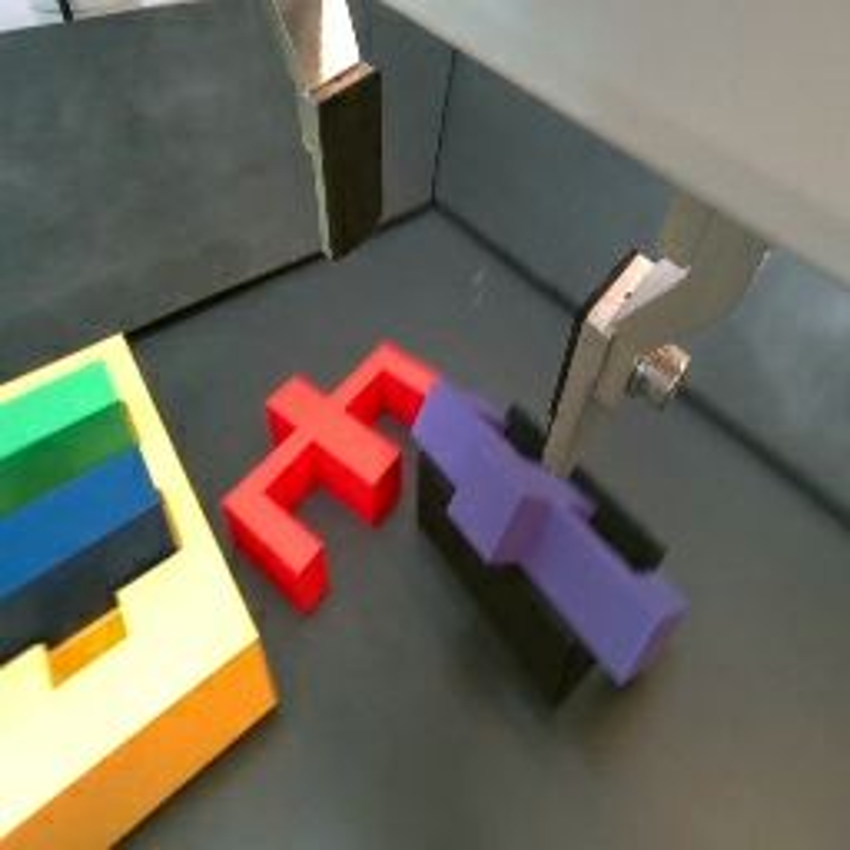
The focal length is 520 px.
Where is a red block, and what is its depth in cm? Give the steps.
Location: (333, 439)
Opposite edges: (265, 410), (391, 509)
Apparent size = sqrt((391 - 265)^2 + (509 - 410)^2) = 160 px
Real size ≈ 10.6 cm
Distance from the camera = focal length * real size / apparent size = 520 * 10.6 / 160 = 34.5 cm
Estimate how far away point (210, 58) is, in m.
0.49
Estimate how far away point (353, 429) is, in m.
0.35
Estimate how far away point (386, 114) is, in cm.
57.7
